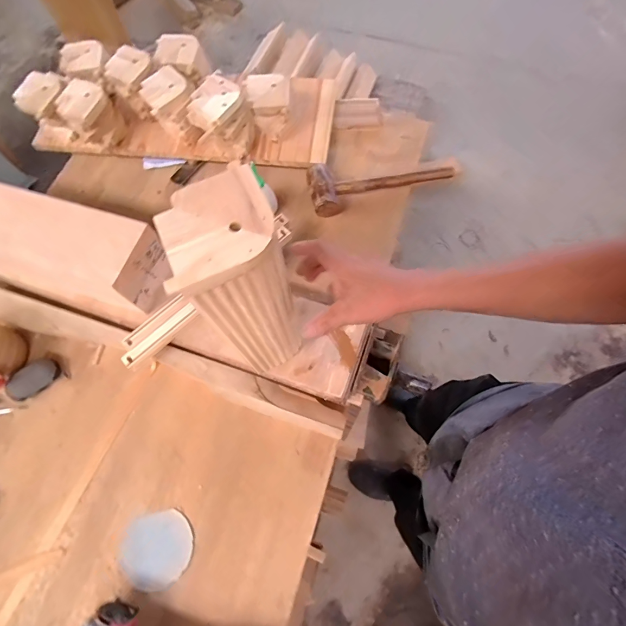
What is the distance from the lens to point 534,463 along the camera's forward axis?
0.297 m

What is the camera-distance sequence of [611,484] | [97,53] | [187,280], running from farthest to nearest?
1. [97,53]
2. [187,280]
3. [611,484]

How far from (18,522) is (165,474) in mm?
237

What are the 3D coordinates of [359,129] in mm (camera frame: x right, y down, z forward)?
(108, -427, 843)

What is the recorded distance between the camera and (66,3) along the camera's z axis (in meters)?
1.735

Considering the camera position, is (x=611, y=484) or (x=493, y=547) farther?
(x=493, y=547)

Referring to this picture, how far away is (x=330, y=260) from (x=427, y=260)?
136.2cm

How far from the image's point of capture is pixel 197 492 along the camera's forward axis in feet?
2.011

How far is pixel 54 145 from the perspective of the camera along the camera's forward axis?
33.85 inches

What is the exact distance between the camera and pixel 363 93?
5.638ft

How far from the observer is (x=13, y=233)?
0.579 m

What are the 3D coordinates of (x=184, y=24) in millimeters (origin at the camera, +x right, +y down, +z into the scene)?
(-701, -1571, 1967)

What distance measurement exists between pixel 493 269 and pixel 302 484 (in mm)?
1501

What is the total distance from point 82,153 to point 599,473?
1.077 meters

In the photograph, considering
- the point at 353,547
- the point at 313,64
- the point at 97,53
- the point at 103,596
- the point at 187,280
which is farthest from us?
the point at 313,64

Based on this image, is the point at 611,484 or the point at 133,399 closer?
the point at 611,484

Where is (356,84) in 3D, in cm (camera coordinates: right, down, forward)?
(20.4, -106.3, 168.6)

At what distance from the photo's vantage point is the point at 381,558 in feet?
4.006

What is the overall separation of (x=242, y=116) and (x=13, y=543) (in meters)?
0.894

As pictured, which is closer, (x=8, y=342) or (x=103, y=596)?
(x=103, y=596)

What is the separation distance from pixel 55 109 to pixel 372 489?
4.605ft

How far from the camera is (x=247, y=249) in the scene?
11.85 inches

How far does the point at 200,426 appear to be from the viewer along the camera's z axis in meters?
0.652
